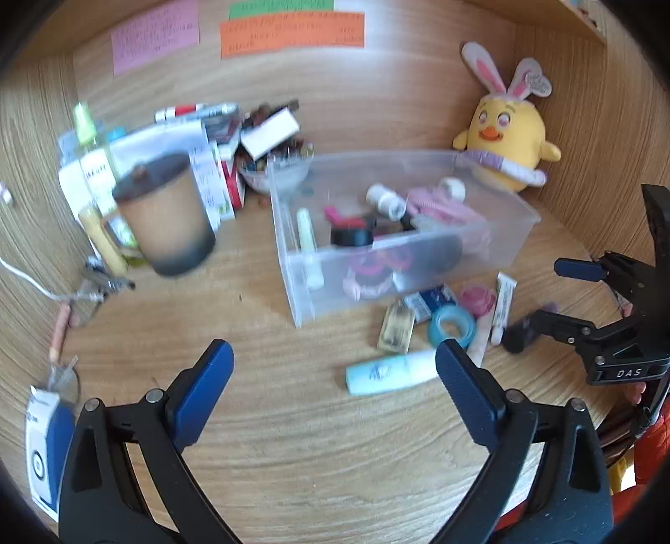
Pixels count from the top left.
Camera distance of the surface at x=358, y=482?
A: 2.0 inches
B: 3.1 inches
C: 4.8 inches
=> C
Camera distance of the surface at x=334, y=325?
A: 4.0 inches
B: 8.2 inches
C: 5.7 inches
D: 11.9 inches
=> B
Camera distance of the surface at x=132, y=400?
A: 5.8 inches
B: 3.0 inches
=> A
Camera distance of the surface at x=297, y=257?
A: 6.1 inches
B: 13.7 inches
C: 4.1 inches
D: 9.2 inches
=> A
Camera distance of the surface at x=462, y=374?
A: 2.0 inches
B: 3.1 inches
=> B
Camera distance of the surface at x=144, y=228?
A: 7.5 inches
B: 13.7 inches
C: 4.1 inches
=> A
